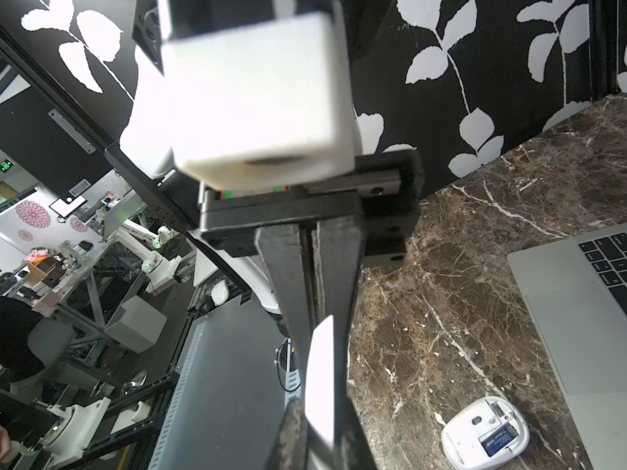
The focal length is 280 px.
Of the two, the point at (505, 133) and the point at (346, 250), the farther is the point at (505, 133).
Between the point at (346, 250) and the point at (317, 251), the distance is 11 mm.
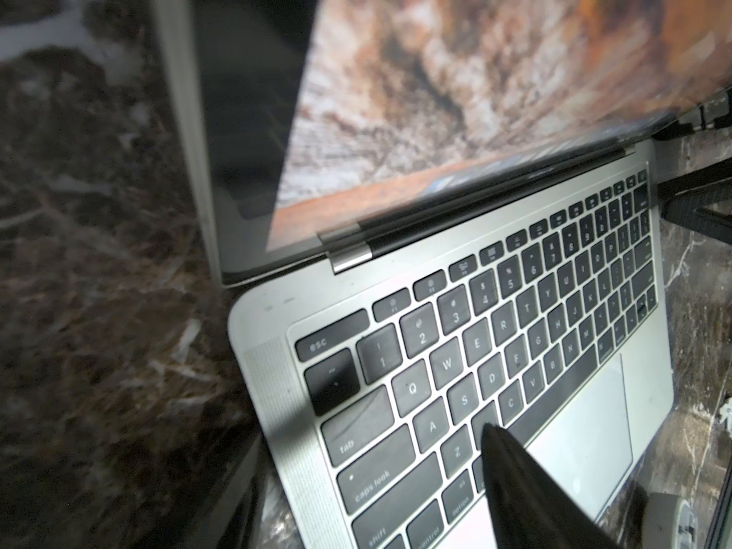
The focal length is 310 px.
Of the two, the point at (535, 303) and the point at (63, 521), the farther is the point at (535, 303).
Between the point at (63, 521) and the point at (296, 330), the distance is 68 mm.
